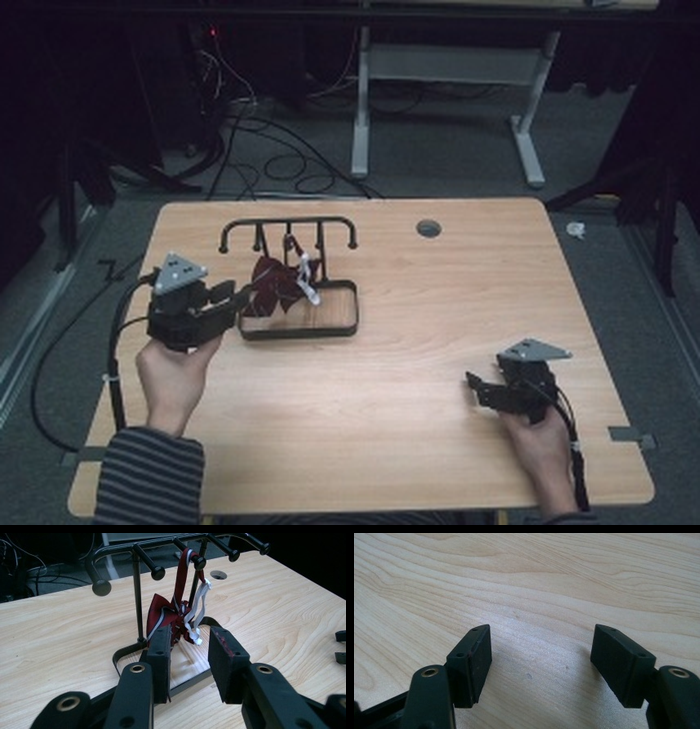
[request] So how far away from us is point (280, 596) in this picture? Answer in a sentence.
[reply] The distance between the lens and point (280, 596) is 462 mm.
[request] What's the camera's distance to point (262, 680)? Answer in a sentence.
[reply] The distance from the camera to point (262, 680) is 62 mm.
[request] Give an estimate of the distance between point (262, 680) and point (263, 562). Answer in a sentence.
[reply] Taking depth into account, point (262, 680) and point (263, 562) are 627 mm apart.
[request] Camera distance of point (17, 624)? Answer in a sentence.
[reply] The z-distance from the camera to point (17, 624) is 336 mm.
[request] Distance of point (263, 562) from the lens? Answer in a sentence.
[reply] The estimated depth of point (263, 562) from the camera is 577 mm.
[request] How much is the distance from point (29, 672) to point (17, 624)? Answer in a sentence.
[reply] From point (29, 672) to point (17, 624) it is 122 mm.
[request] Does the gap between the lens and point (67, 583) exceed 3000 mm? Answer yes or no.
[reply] no
